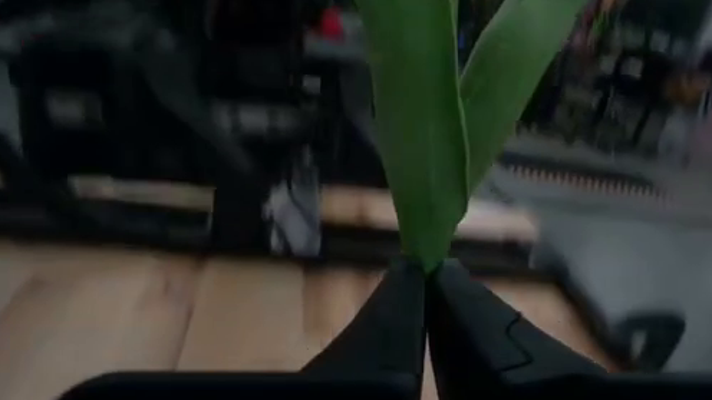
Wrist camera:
**Question:** Is the green tulip stem at pixel (421,124) less than 0.15 m from the camera? True or false?
**Answer:** True

**Question:** Calculate the distance from the point at (665,105) to the point at (127,311). Use a full sentence.
**Answer:** Going straight from the point at (665,105) to the point at (127,311) covers 4.91 m.

**Question:** I need to know which of the point at (127,311) and the point at (602,96) is farther from the camera. Use a full sentence.
**Answer:** Measured from the camera, the farther of the point at (127,311) and the point at (602,96) is the point at (602,96).

**Question:** the depth at the point at (665,105)? Use a full sentence.
**Answer:** Measured from the camera, the point at (665,105) is 4.10 m away.

**Question:** How far is the point at (98,106) from where the picture was taken? Tell me briefly.
**Answer:** The point at (98,106) sits 0.19 m from the camera.

**Question:** The green tulip stem at pixel (421,124) from the point at (520,165), distance? Use a full sentence.
**Answer:** The distance from the green tulip stem at pixel (421,124) to the point at (520,165) is 3.45 m.

**Question:** Tell which is farther away: the point at (663,278) or the point at (287,327). Use a full sentence.
**Answer:** Comparing the point at (663,278) with the point at (287,327), the object at greater depth is the point at (663,278).

